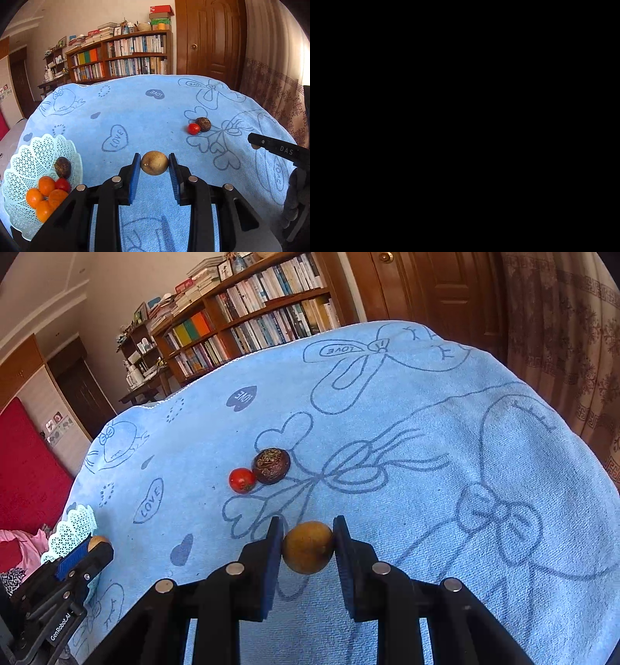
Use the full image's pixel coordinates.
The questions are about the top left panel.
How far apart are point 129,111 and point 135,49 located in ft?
3.887

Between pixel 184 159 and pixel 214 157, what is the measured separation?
0.061m

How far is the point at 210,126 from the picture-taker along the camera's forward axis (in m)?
0.259

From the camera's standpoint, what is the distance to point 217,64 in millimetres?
1127

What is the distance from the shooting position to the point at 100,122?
0.291 metres

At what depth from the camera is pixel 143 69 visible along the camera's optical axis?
4.191ft

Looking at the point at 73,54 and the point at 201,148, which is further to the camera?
the point at 73,54

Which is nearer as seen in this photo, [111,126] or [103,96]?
[111,126]

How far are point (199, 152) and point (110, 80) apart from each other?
1.577ft

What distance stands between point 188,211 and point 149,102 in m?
0.308

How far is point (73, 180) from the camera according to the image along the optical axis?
0.154 meters

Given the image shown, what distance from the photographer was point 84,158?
0.677ft

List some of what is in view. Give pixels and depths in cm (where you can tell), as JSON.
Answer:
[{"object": "small tomato", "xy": [63, 184], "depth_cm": 13.7}, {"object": "wooden door", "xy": [209, 38], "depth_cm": 97.4}, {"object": "bookshelf", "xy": [123, 56], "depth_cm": 120.7}, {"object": "patterned curtain", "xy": [275, 85]}, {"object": "blue towel", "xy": [147, 116], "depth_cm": 31.0}, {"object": "dark wrinkled fruit", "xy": [62, 166], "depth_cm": 15.3}]

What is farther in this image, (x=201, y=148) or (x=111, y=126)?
(x=111, y=126)

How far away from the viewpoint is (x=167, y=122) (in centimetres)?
28.9

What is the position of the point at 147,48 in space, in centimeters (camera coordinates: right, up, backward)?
(-6.7, 87.0, -110.6)

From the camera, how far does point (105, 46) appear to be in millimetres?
1168

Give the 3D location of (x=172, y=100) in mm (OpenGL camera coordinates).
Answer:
(59, 84, -372)
